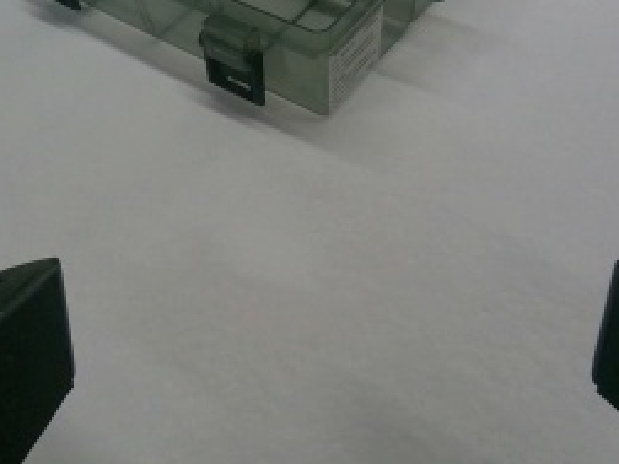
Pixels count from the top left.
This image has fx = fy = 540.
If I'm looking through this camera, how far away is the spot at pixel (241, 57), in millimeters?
195 millimeters
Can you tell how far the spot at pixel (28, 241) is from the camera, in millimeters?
193 millimeters
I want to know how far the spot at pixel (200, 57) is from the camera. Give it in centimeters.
23.6 centimeters
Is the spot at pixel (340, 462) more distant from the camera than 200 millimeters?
nope
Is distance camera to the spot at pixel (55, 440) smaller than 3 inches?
nope
